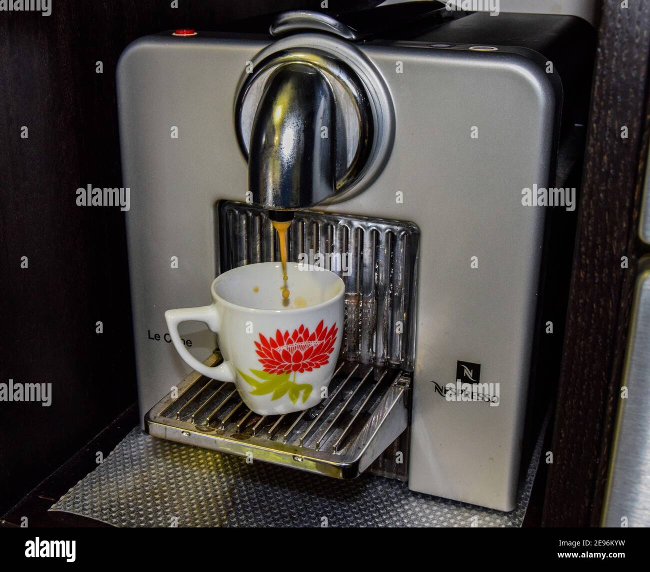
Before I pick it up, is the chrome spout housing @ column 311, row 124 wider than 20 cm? no
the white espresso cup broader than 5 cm yes
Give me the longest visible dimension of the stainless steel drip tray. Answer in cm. 12.9
